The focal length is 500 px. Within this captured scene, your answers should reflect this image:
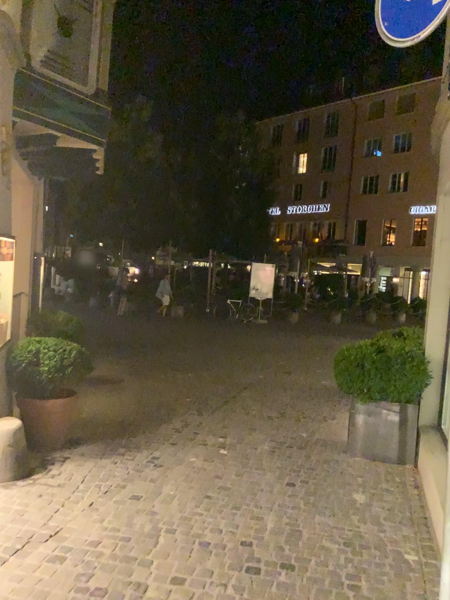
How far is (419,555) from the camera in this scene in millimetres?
3037

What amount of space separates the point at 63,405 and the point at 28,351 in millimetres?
585

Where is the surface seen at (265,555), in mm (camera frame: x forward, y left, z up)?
(2934, -239, -1536)

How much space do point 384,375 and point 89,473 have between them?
2745 millimetres

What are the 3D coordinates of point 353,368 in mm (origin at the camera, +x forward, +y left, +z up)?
(4918, -1275, -733)

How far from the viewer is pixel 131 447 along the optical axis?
183 inches

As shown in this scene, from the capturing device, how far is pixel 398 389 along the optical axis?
4.55 m

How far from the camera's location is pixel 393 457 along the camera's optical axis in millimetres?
4711

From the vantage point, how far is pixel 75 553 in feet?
9.36

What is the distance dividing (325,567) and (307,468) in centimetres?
151

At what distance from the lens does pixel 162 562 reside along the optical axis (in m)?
2.81

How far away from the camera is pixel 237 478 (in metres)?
4.07

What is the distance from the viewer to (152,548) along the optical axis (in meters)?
2.95

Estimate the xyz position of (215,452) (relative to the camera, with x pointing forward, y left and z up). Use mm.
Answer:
(4633, 79, -1471)

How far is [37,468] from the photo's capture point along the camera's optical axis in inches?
161
